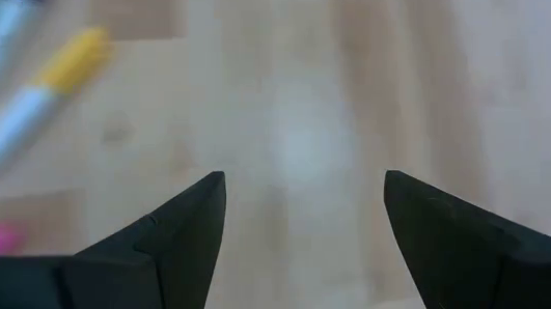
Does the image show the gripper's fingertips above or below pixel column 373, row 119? The gripper's fingertips appear below pixel column 373, row 119 in the image.
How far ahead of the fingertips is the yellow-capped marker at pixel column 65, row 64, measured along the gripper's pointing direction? Looks like 2.3 inches.
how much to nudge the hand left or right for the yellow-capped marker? Something like 4.2 inches to the left.
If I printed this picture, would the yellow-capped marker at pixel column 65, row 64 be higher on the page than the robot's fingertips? Yes.
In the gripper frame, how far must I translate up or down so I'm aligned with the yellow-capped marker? Target offset 1.1 inches up.
